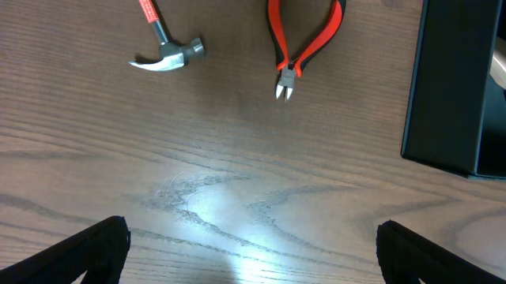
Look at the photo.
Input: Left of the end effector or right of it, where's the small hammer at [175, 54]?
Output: left
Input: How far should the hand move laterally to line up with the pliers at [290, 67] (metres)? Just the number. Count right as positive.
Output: 0.033
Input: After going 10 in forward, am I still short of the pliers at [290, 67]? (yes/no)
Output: No.
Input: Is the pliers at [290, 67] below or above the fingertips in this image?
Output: Above.
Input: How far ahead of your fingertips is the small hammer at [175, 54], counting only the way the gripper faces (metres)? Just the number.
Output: 0.165
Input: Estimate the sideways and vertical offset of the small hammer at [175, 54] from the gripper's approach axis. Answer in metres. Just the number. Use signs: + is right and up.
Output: (-0.070, 0.043)
